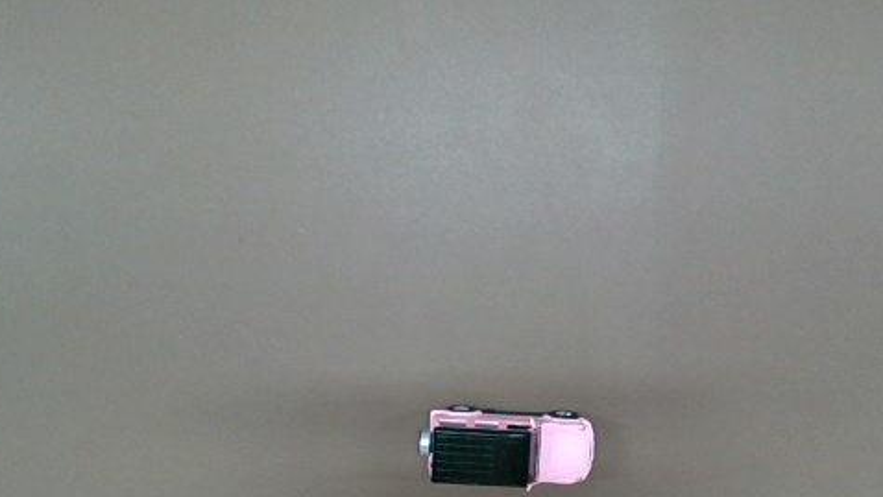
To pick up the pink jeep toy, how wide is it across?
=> 5.5 centimetres
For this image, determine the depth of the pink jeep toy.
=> 51.7 centimetres
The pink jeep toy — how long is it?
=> 12.8 centimetres
